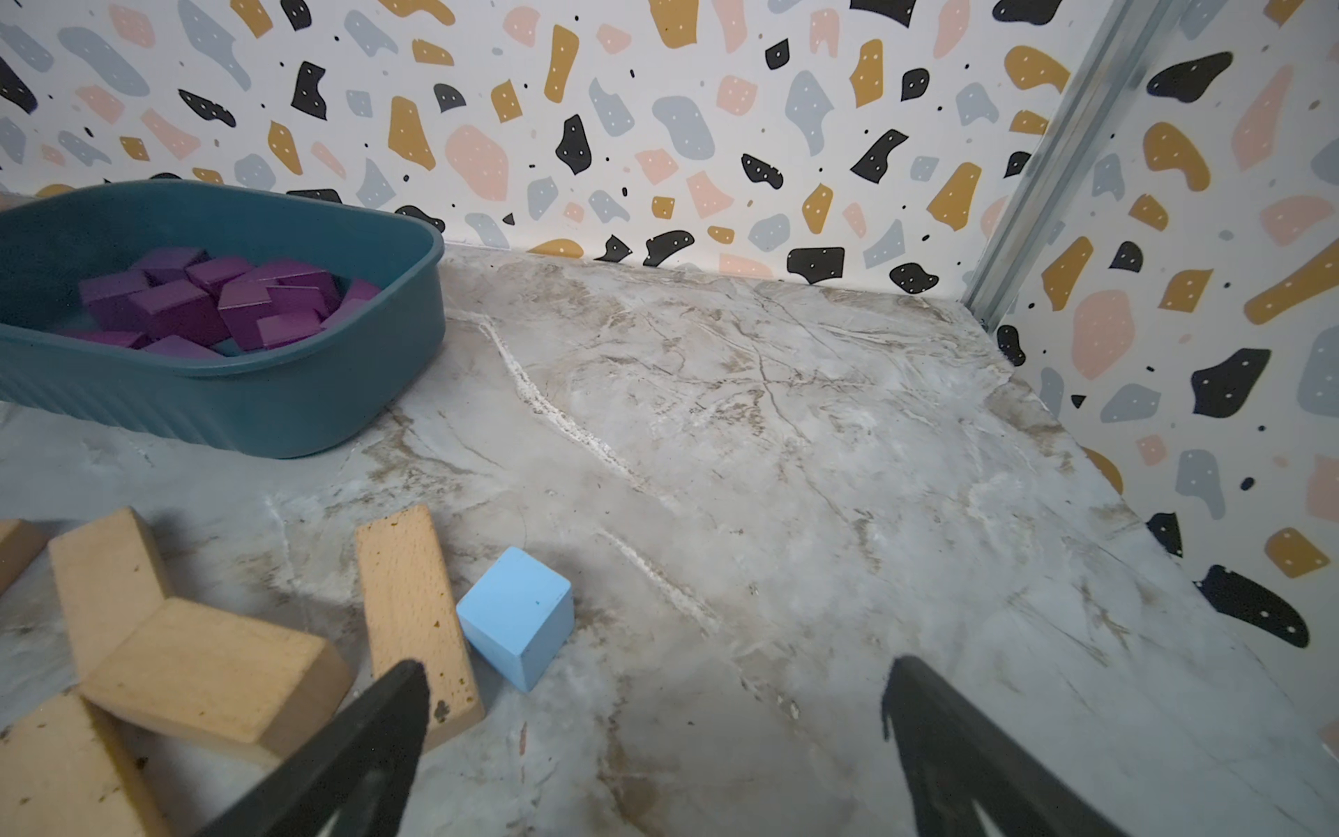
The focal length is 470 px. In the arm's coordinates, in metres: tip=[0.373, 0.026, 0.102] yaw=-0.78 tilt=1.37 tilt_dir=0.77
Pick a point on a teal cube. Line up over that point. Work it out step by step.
Teal cube: at (513, 612)
Going straight down, the gripper lands at: (640, 817)
Offset right in the image: about -0.046 m
Offset up in the image: about 0.044 m
Image right, in the arm's axes = (cos(yaw), sin(yaw)) = (cos(-0.78), sin(-0.78)) = (0.711, -0.703)
Image up, in the arm's axes = (-sin(yaw), cos(yaw)) = (0.703, 0.711)
Move = offset right * image right + offset up * image up = -0.046 * (0.711, -0.703) + 0.044 * (0.703, 0.711) = (-0.002, 0.064) m
New position = tip + move = (0.373, 0.026) + (-0.002, 0.064) = (0.371, 0.090) m
Length of the move = sqrt((-0.002)^2 + 0.064^2) = 0.064 m
Lined up before the move (within 0.02 m)? 0.064 >= 0.02, so no
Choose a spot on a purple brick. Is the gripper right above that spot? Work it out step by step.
Purple brick: at (174, 306)
Going straight down, the gripper lands at: (640, 817)
Offset right in the image: about -0.283 m
Offset up in the image: about 0.207 m
Image right, in the arm's axes = (cos(yaw), sin(yaw)) = (cos(-0.78), sin(-0.78)) = (0.711, -0.703)
Image up, in the arm's axes = (-sin(yaw), cos(yaw)) = (0.703, 0.711)
Move = offset right * image right + offset up * image up = -0.283 * (0.711, -0.703) + 0.207 * (0.703, 0.711) = (-0.056, 0.346) m
New position = tip + move = (0.373, 0.026) + (-0.056, 0.346) = (0.317, 0.372) m
Length of the move = sqrt((-0.056)^2 + 0.346^2) = 0.351 m
Lined up (within 0.02 m)? 0.351 >= 0.02, so no
